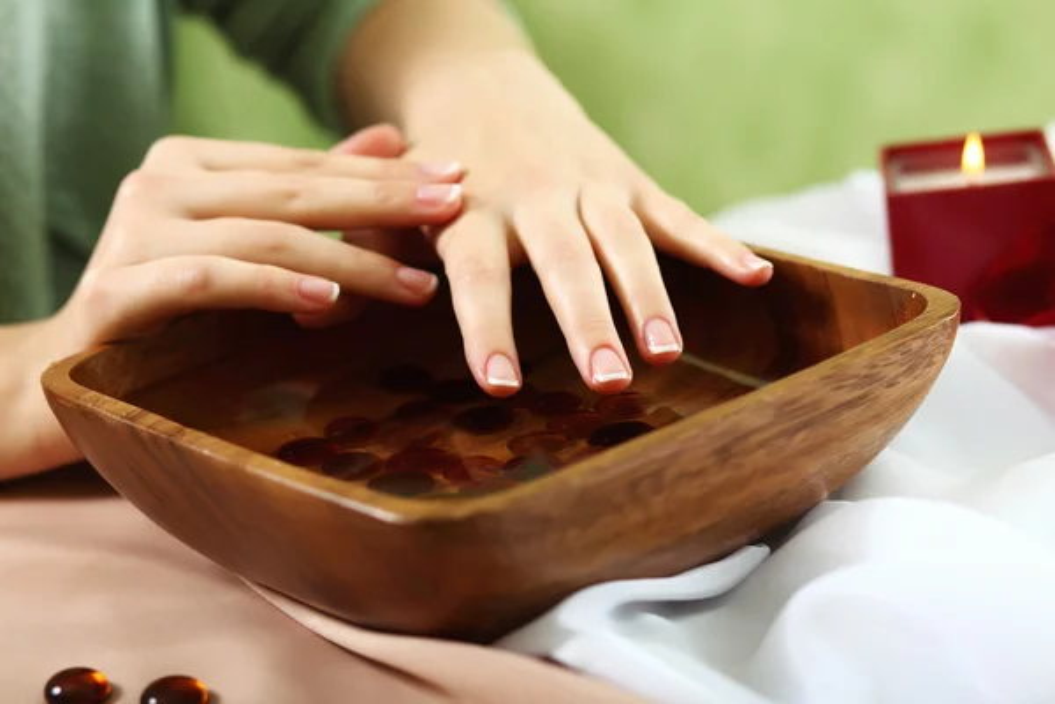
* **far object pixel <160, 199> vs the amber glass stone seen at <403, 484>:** Pixel <160, 199>
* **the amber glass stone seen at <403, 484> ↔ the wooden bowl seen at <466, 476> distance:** 2.2 cm
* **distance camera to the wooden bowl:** 59.9 cm
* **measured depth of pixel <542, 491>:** 48.4 cm
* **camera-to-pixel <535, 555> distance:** 49.4 cm
